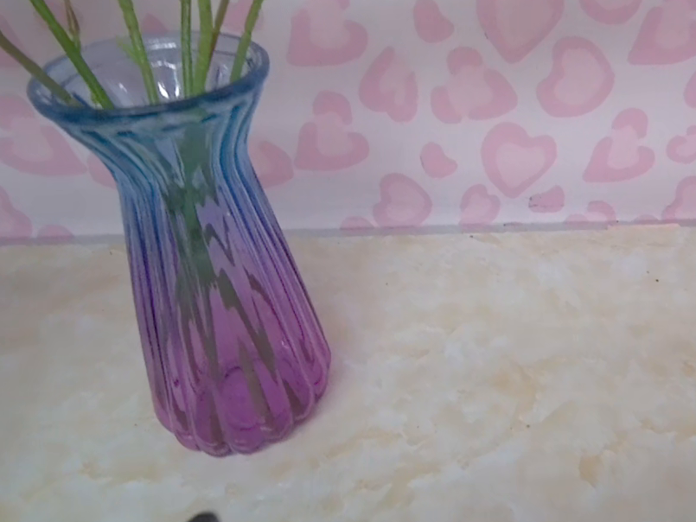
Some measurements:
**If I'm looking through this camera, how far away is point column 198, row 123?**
0.28 metres from the camera.

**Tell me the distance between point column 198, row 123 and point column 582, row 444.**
Around 0.28 metres.

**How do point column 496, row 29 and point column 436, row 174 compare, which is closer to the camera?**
Pretty sure it's point column 496, row 29.

